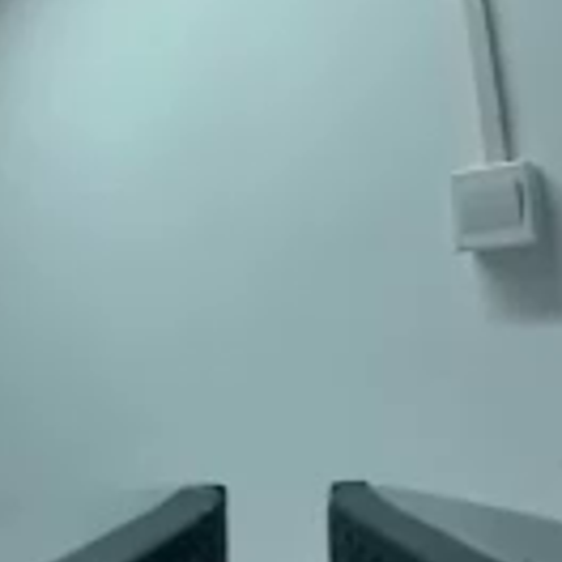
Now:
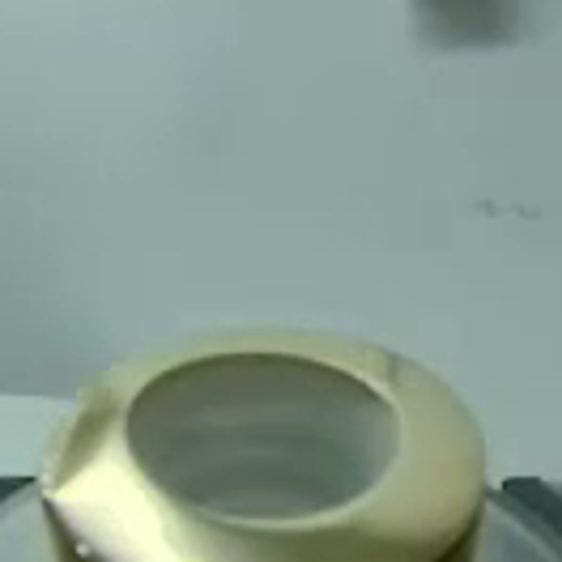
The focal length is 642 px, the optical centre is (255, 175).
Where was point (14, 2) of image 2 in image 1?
[84, 245]
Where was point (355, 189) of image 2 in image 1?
[439, 448]
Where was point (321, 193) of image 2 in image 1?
[406, 452]
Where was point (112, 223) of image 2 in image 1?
[193, 469]
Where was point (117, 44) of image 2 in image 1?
[193, 298]
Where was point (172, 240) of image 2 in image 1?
[257, 489]
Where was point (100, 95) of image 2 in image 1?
[177, 346]
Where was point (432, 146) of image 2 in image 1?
[511, 410]
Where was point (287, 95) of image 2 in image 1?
[368, 359]
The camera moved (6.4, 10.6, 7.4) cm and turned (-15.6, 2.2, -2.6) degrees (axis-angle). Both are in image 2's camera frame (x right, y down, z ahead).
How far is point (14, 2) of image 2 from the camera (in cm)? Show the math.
In image 1: (84, 245)
Lens distortion: too large to triangulate
Depth ~ 109.8 cm
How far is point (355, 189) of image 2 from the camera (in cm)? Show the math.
In image 1: (439, 448)
Lens distortion: too large to triangulate
Depth ~ 66.4 cm
